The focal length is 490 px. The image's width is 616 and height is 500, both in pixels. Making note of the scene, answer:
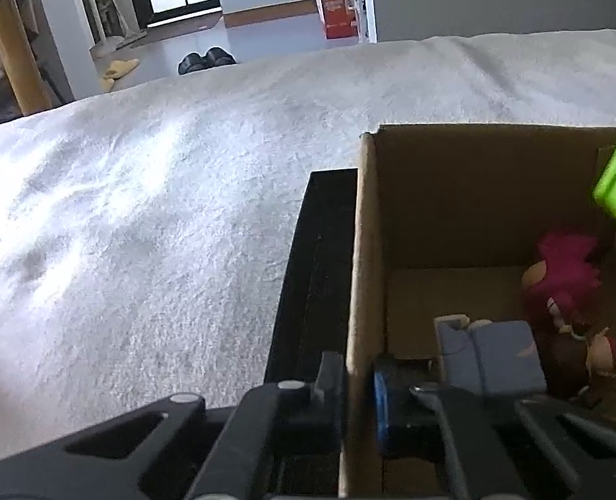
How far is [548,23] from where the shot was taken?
4.600 feet

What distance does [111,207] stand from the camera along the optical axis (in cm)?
43.3

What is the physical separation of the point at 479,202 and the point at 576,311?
7.7cm

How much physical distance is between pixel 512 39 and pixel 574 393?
562 millimetres

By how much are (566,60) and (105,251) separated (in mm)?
564

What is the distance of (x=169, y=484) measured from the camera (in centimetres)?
7.3

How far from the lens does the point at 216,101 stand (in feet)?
1.93

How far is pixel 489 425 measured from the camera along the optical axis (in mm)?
79

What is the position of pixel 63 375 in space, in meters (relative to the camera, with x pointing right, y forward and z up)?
(-0.157, 0.278, -0.079)

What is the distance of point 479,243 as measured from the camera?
0.26 m

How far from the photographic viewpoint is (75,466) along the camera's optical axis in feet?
0.21

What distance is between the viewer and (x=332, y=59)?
626mm

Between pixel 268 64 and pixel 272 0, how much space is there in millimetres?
2158

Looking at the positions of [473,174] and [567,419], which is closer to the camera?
[567,419]

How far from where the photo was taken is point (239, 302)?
0.30 m

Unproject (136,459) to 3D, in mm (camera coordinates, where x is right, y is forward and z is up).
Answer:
(-28, 71, -34)

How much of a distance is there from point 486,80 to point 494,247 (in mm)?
329

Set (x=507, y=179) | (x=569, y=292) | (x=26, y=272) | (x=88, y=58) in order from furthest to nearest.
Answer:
(x=88, y=58), (x=26, y=272), (x=507, y=179), (x=569, y=292)

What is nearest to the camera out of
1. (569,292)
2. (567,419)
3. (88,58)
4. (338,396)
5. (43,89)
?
(567,419)

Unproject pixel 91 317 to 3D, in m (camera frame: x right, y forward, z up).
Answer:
(-0.151, 0.316, -0.046)

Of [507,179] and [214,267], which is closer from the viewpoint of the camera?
[507,179]

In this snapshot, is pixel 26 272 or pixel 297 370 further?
pixel 26 272

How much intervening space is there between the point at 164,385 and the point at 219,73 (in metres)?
0.53
